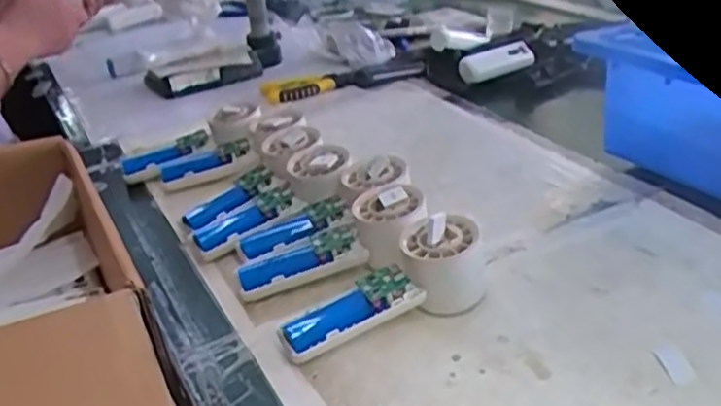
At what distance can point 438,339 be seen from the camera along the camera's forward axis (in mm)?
496

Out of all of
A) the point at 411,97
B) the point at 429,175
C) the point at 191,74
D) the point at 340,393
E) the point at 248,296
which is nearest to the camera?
the point at 340,393

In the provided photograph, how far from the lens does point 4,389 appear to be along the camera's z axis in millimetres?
437

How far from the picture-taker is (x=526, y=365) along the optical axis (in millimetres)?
473

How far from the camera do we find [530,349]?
0.483m

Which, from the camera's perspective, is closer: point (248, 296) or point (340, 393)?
point (340, 393)

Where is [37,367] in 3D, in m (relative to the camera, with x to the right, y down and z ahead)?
(-0.193, 0.098, 0.438)

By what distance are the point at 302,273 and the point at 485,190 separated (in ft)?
0.716

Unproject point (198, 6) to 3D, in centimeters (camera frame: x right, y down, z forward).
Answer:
(-21.2, -25.8, 96.4)

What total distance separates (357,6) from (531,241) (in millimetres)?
871

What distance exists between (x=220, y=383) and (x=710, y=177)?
42.6cm

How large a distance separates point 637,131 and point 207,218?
38.5cm

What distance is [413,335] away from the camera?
0.500 m

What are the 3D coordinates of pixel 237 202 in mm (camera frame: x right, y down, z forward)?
(-110, 0, 656)

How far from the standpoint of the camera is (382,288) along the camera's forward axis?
50.2cm

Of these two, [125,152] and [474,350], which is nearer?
[474,350]

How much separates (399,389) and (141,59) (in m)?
0.689

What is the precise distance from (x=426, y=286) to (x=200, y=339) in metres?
0.166

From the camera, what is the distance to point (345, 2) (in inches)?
53.65

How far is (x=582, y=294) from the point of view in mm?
525

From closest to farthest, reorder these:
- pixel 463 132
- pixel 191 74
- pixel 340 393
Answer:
pixel 340 393, pixel 463 132, pixel 191 74

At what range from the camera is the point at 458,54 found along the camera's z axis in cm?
96.6
